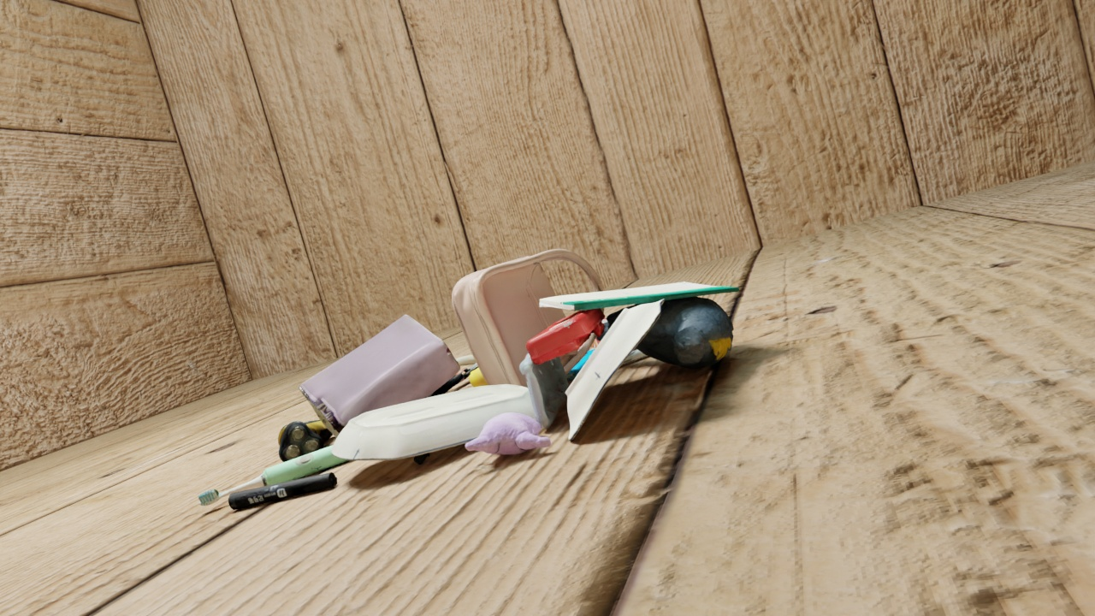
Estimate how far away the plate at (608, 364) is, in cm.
82.8
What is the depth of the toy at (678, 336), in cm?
98.9
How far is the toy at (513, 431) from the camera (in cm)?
81.2
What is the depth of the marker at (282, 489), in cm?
89.9
